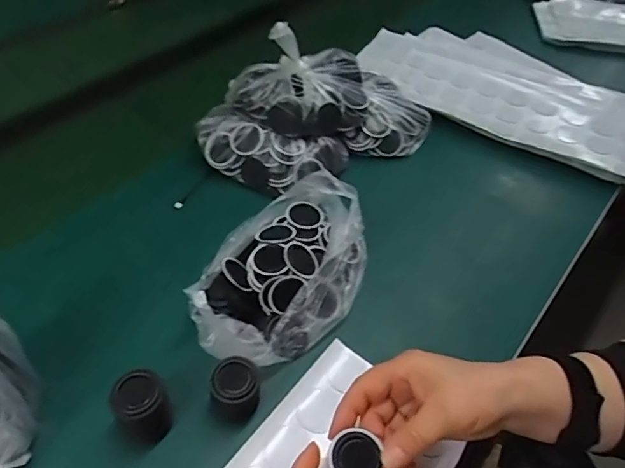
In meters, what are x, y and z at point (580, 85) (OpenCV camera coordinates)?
(0.395, -0.219, 0.738)

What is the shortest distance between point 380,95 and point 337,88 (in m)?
0.073

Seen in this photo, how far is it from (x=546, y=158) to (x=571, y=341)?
38.66 inches

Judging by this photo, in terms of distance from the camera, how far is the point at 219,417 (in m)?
0.425

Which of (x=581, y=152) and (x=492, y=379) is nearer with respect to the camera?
(x=492, y=379)

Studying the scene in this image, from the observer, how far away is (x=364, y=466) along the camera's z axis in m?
0.336

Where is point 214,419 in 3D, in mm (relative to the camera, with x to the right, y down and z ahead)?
(-83, 158, 423)

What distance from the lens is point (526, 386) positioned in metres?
0.356

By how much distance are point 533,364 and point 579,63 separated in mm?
613

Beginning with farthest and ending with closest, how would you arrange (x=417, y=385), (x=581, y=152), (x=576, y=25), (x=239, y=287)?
(x=576, y=25)
(x=581, y=152)
(x=239, y=287)
(x=417, y=385)

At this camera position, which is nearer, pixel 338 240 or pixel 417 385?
pixel 417 385

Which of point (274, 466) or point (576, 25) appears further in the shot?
point (576, 25)

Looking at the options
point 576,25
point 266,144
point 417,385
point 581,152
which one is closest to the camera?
point 417,385

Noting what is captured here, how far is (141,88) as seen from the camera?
88.1cm

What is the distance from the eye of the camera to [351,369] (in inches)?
17.64

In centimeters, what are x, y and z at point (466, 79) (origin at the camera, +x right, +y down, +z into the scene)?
(22.6, -22.7, 73.2)

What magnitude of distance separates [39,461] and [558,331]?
1.372 m

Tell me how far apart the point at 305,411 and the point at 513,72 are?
23.78 inches

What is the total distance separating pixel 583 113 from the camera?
0.694 meters

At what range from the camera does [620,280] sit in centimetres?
130.8

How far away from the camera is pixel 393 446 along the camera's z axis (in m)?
0.337

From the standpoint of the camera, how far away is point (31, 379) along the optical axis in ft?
1.264

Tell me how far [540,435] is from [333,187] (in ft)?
0.902
